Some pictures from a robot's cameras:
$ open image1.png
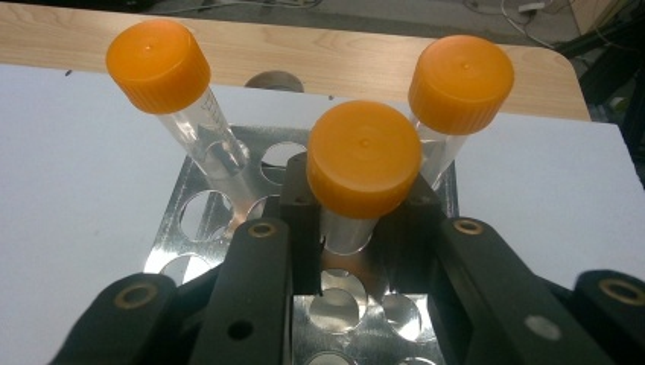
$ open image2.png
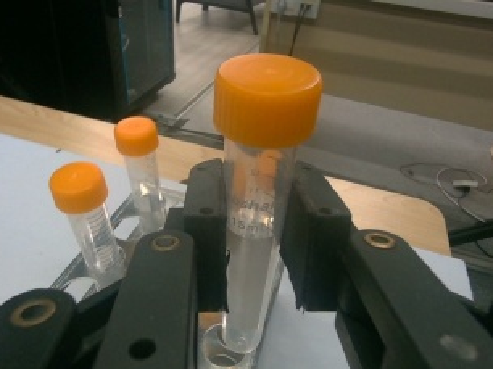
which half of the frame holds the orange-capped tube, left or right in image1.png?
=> Right
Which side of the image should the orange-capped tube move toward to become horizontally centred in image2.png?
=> Right
